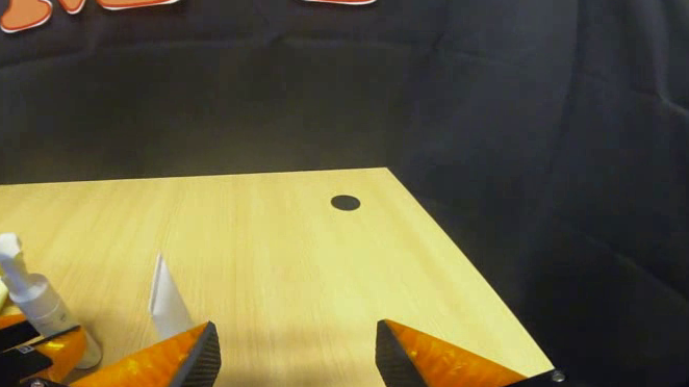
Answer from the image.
is the spot at pixel (x=148, y=280) behind the spot at pixel (x=562, y=115) depth-wise
Return a boolean. Answer: false
is the spot at pixel (x=121, y=347) behind the spot at pixel (x=241, y=284) depth-wise
Return a boolean. Answer: false
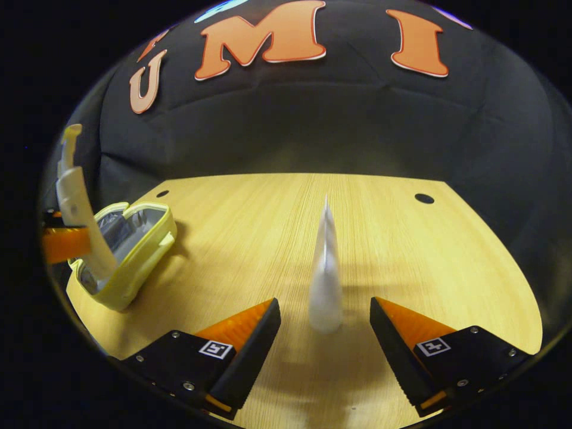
is the spot at pixel (x=192, y=267) behind the spot at pixel (x=274, y=294) depth-wise
Return a boolean. Answer: true
is the spot at pixel (x=259, y=100) behind the spot at pixel (x=409, y=316) depth-wise
Return a boolean. Answer: true
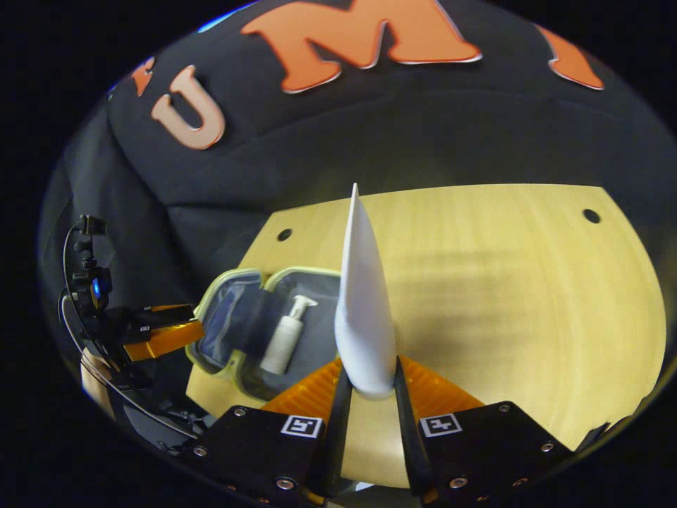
is the spot at pixel (x=289, y=164) behind the spot at pixel (x=324, y=95) depth-wise
Return a boolean. Answer: true
